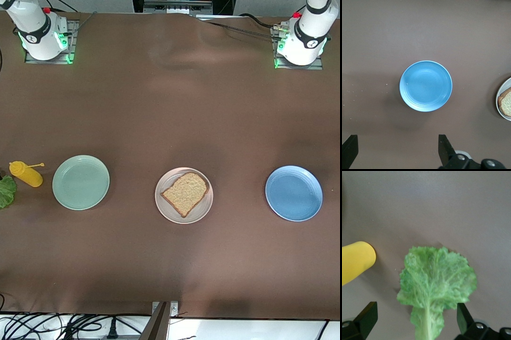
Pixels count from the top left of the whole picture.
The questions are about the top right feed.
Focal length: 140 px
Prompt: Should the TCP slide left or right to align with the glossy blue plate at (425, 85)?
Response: I'd say right.

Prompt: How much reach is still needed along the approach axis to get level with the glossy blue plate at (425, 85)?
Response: 374 millimeters more.

